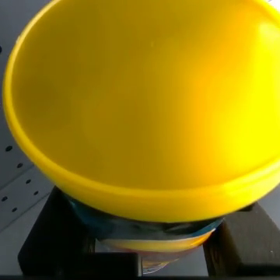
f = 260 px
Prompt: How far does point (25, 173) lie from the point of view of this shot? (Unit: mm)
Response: 239 mm

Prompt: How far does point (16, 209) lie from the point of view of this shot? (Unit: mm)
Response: 249 mm

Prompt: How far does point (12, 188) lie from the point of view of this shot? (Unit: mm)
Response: 234 mm

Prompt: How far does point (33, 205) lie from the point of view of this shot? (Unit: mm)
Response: 257 mm

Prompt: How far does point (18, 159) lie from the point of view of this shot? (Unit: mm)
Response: 227 mm

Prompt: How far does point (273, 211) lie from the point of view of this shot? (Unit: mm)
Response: 248 mm

